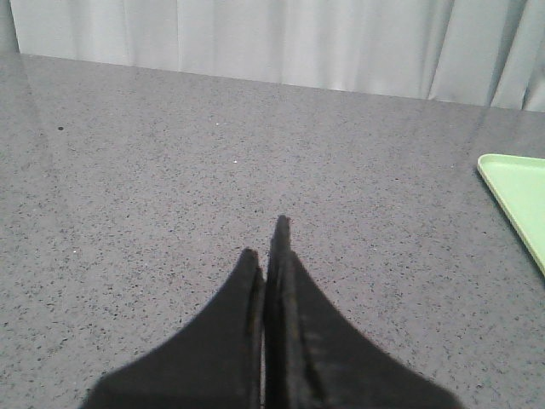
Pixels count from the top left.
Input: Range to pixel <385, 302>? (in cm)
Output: Roughly 35.0 centimetres from the viewpoint.
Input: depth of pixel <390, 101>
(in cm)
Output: Looks like 71.8 centimetres.
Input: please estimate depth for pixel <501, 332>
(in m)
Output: Around 0.336 metres.
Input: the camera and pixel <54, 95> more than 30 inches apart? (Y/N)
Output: N
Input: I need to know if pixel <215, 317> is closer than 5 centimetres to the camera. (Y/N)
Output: N
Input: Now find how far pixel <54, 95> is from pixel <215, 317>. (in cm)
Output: Around 65.0 centimetres, point to point.
